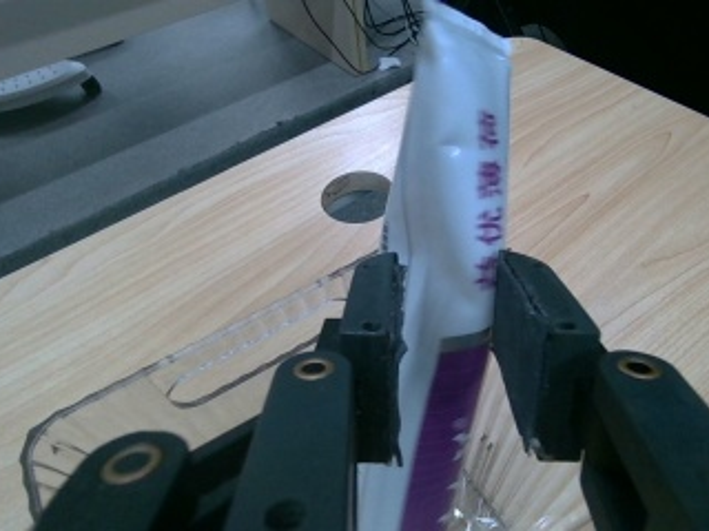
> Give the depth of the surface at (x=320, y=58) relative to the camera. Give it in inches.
64.8
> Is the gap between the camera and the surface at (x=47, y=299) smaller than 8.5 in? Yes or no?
no
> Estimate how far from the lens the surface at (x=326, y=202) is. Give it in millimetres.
323
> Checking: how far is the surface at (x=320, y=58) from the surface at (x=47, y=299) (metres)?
1.534
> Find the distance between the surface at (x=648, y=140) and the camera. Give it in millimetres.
323
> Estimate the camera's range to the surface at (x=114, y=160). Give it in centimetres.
139.4
